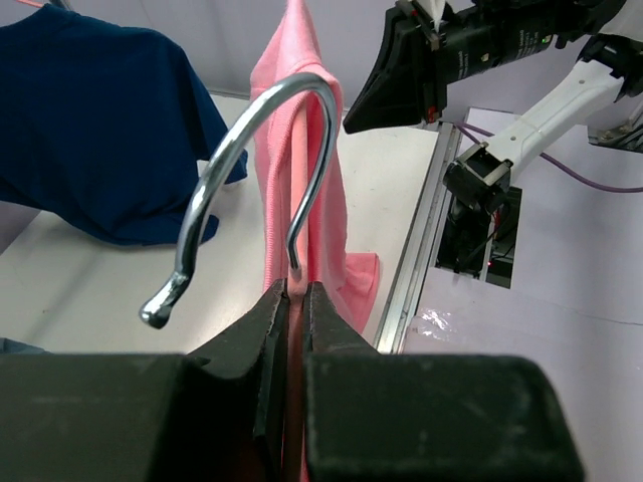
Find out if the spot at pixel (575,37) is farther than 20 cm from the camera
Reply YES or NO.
YES
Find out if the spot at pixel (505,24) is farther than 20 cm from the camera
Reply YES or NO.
YES
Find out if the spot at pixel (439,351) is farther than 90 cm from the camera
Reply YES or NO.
NO
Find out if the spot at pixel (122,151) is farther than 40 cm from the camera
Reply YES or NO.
YES
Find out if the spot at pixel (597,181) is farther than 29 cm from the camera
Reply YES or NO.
YES
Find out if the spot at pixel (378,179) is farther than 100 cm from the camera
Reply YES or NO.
NO
